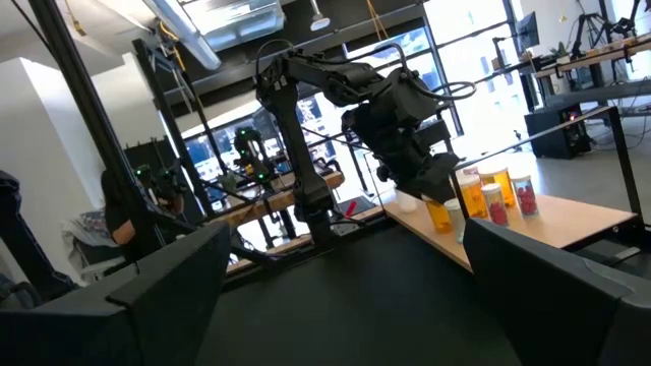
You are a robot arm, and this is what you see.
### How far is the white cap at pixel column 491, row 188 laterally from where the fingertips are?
I need to move sideways to line up with the white cap at pixel column 491, row 188, and the move is 9.2 inches right.

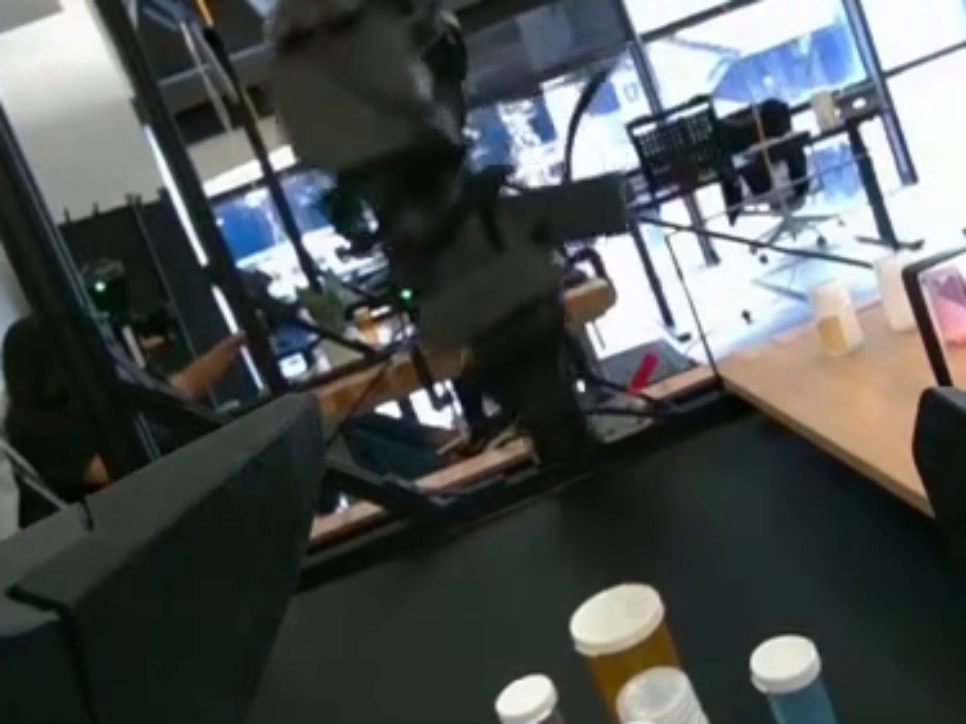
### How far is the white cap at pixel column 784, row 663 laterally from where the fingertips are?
I need to move sideways to line up with the white cap at pixel column 784, row 663, and the move is 2.9 inches right.

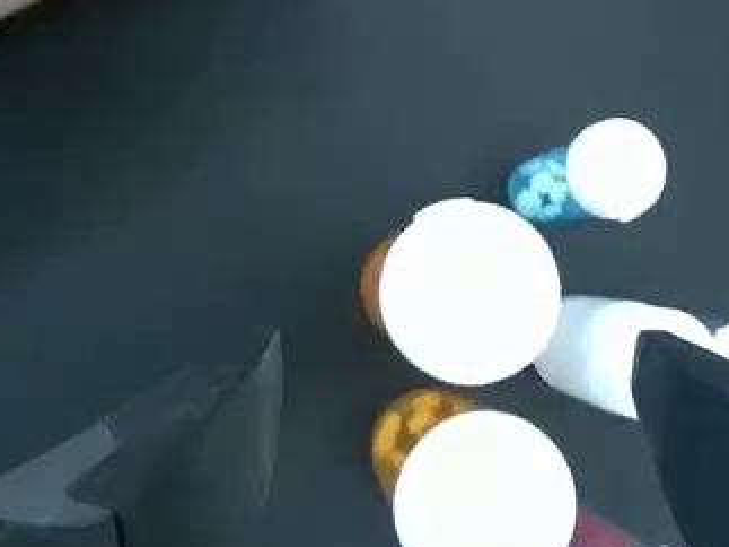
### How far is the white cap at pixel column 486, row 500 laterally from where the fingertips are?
I need to move sideways to line up with the white cap at pixel column 486, row 500, and the move is 0.5 inches right.

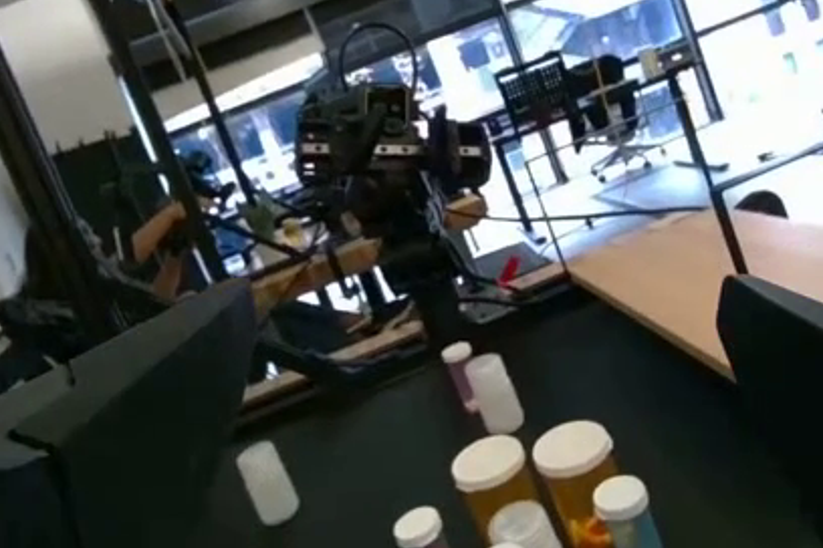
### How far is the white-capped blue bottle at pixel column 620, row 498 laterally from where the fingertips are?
I need to move sideways to line up with the white-capped blue bottle at pixel column 620, row 498, and the move is 3.0 inches right.

